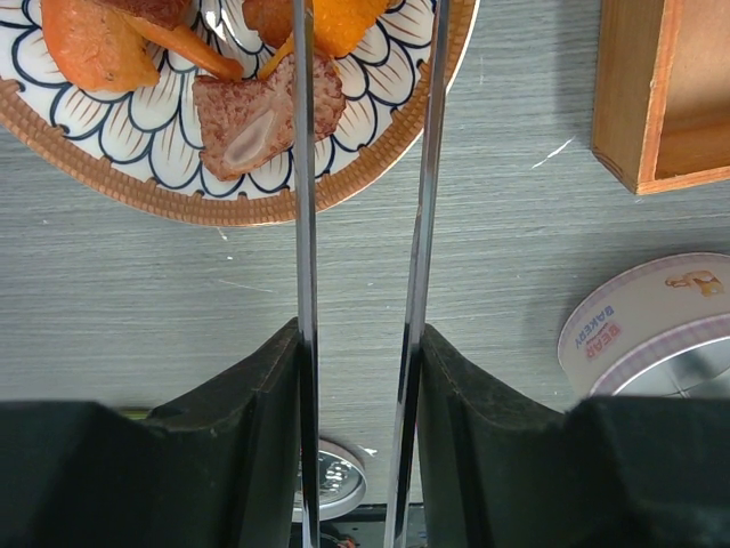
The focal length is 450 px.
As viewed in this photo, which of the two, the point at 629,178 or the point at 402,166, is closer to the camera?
the point at 629,178

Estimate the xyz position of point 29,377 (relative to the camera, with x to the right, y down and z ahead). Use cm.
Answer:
(-25.7, 7.7, 33.8)

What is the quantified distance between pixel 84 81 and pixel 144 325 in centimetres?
17.3

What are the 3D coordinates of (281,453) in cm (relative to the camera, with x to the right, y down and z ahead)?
(-1.8, 3.8, 9.6)

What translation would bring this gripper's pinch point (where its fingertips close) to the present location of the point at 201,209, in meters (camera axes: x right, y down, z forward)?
(-0.076, -0.048, 0.062)

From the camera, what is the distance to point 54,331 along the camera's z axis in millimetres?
308

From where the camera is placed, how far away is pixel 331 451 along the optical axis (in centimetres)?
38.4

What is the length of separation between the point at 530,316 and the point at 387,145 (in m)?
0.17

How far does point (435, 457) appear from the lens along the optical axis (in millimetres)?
94

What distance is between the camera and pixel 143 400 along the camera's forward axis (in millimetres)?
355

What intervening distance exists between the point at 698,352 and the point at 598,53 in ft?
0.77

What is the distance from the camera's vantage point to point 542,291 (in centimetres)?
28.7

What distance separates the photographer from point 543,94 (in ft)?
0.70

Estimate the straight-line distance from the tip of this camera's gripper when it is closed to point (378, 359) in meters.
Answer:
0.18

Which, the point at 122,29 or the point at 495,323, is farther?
the point at 495,323

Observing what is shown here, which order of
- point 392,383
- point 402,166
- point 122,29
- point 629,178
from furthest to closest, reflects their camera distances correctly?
point 392,383 → point 402,166 → point 629,178 → point 122,29

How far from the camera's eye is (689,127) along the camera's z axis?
0.21 meters

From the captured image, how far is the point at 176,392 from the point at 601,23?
35.8 cm

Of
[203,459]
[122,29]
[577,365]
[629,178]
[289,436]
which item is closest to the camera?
[203,459]

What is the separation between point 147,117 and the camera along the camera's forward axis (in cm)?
20.5

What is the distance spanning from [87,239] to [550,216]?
0.886 ft

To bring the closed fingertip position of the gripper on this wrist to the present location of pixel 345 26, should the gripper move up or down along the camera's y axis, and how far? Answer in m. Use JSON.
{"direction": "up", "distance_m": 0.105}

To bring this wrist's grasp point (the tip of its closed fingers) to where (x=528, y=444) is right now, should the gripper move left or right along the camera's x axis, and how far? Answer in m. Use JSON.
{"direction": "right", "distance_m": 0.019}

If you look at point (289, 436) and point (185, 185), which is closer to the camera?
point (289, 436)

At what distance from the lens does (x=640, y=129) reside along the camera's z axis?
17.8 centimetres

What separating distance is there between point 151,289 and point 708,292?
1.080ft

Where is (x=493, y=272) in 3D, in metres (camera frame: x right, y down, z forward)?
(0.079, -0.002, 0.278)
